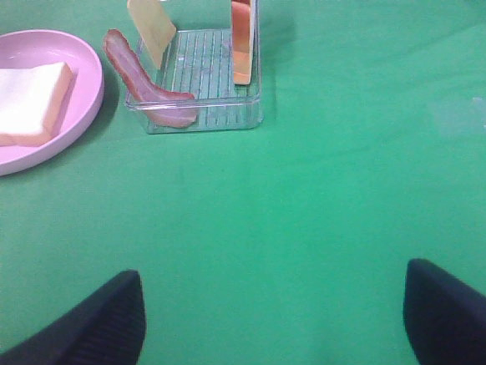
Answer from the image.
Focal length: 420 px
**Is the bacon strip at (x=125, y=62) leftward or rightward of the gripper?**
left

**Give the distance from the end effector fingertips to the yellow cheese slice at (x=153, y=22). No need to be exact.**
17 inches

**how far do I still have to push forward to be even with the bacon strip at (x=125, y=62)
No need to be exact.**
12 inches

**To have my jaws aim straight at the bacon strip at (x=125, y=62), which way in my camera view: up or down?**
up

